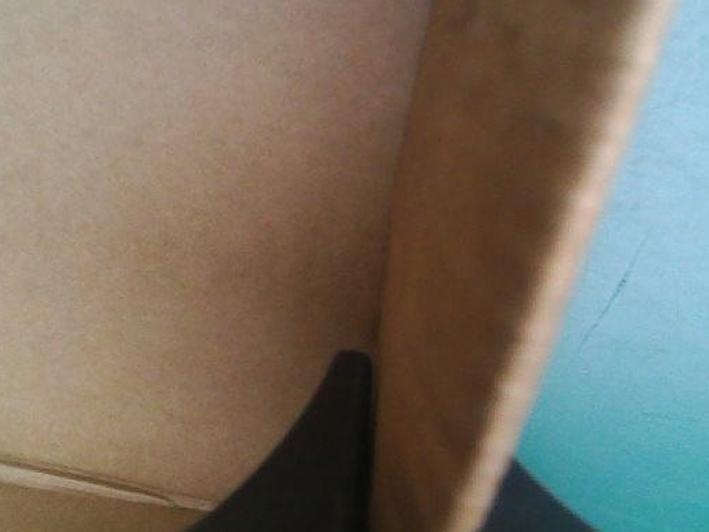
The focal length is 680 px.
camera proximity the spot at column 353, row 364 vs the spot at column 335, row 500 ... spot at column 335, row 500
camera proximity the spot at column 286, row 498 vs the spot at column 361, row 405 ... spot at column 286, row 498
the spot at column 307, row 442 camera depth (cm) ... 9.0
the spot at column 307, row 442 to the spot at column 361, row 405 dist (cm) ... 1.3
